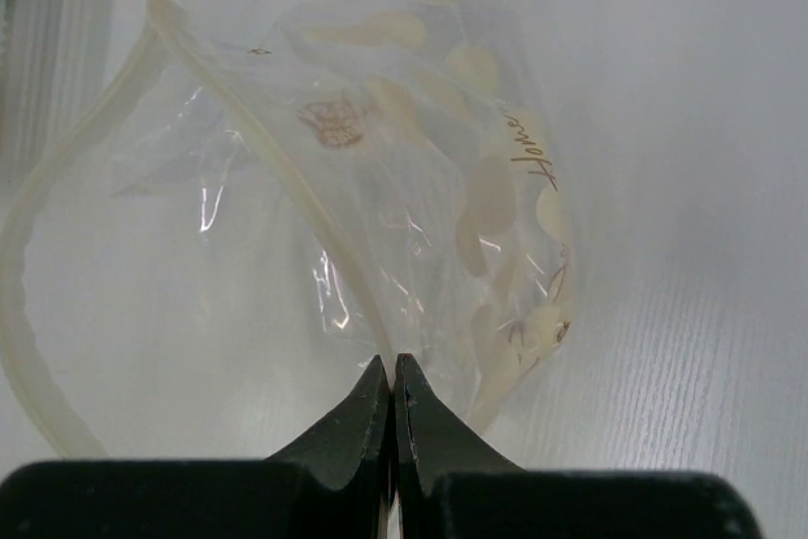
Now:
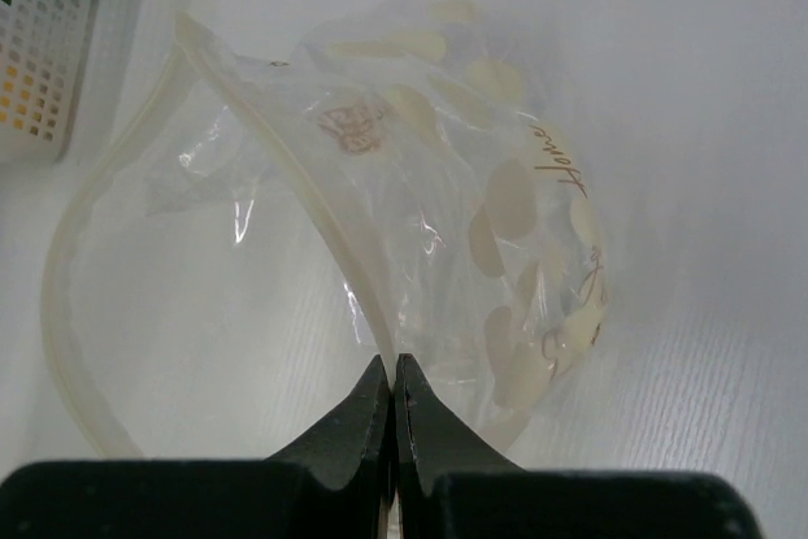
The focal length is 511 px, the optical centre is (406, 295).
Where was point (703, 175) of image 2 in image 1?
[667, 155]
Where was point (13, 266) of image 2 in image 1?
out of view
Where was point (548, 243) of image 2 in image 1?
[512, 234]
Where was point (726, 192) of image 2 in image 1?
[692, 172]
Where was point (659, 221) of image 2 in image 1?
[624, 205]
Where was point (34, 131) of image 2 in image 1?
out of view
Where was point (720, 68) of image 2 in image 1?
[679, 41]
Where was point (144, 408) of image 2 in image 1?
[102, 428]
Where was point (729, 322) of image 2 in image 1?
[700, 306]
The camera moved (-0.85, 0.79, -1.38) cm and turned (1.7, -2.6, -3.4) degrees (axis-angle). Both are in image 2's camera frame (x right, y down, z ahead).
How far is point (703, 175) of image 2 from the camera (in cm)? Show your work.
In image 1: (667, 155)
Lens distortion: small
Without the rotation = (667, 155) rotated by (-1.7, 2.6, 3.4) degrees = (703, 185)
Shift in y = 185 − 175 = 10 px
Pixels from centre = 185 − 295 = -110 px
Depth = (focal length × move down − pixels from centre × move ahead) ÷ shift = (511 × 0.79 − (-110) × (-1.38)) ÷ 10 = (403.69 − 151.8) ÷ 10 = 251.89 ÷ 10 = 25.2 cm
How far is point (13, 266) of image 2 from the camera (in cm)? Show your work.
In image 1: out of view, so can't triangulate
Depth ≈ 41.2 cm
